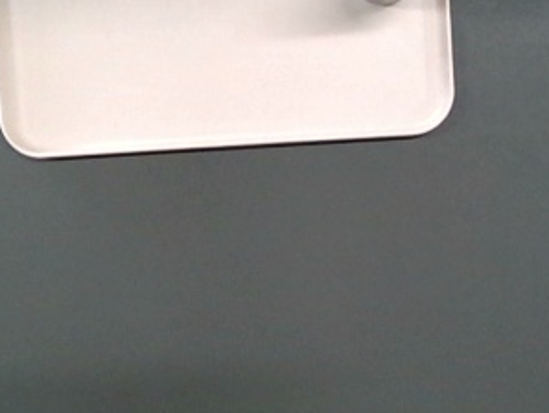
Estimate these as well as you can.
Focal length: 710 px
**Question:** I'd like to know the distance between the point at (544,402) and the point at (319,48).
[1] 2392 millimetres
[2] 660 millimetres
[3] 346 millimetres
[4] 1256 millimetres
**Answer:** [3] 346 millimetres

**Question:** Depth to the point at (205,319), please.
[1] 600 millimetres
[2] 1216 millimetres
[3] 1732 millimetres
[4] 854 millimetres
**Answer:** [1] 600 millimetres

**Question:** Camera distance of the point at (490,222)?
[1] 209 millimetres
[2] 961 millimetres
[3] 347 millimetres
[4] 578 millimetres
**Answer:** [4] 578 millimetres

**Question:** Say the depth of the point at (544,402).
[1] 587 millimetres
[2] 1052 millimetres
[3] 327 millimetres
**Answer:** [1] 587 millimetres

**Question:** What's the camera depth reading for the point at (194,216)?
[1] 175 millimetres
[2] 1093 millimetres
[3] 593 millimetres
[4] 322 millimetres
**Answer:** [3] 593 millimetres

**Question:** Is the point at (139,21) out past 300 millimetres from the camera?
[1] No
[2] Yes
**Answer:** [2] Yes

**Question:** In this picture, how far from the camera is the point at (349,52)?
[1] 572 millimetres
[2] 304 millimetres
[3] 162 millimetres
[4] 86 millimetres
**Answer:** [1] 572 millimetres

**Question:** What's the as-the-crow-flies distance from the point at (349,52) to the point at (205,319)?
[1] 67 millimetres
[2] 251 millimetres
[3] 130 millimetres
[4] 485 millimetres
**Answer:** [2] 251 millimetres

